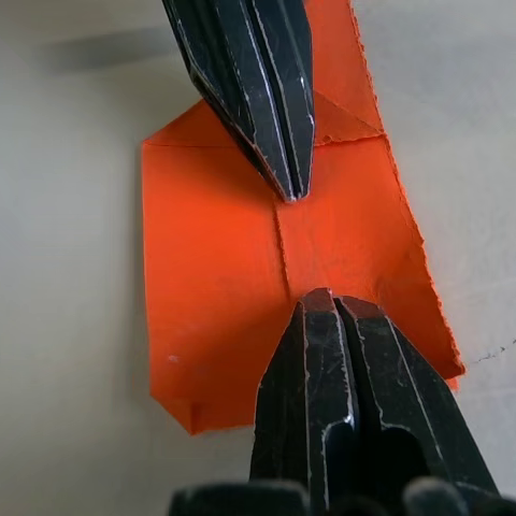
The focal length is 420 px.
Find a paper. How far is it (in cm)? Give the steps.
Position in the image: (233, 255)
Endpoints: (145, 263), (400, 183)
Apparent size = √((400 − 145)² + (263 − 183)²) = 267 px
True size ≈ 7.3 cm
Depth = focal length × true size / apparent size = 420 × 7.3 / 267 = 11.5 cm
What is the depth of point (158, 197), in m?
0.113
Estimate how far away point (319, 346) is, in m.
0.072
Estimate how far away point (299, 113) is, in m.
0.108
